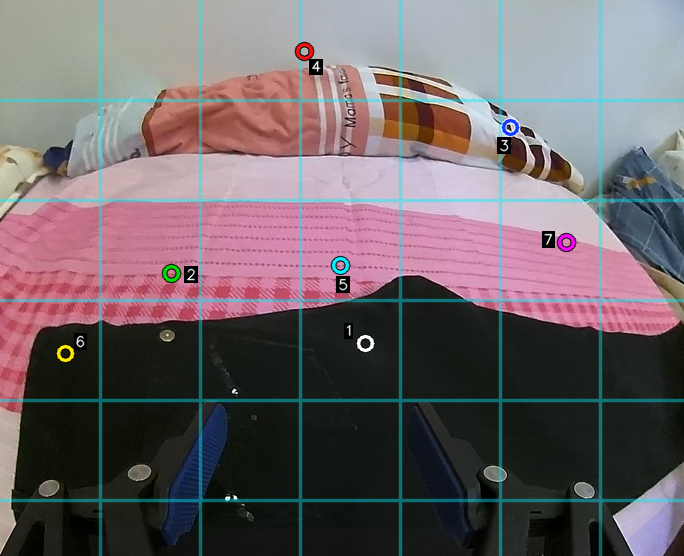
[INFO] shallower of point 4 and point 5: point 5
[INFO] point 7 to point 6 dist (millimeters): 622
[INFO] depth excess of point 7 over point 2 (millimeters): 164
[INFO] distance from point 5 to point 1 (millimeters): 106
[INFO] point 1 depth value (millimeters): 232
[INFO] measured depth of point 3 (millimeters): 586
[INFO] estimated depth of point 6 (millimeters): 154
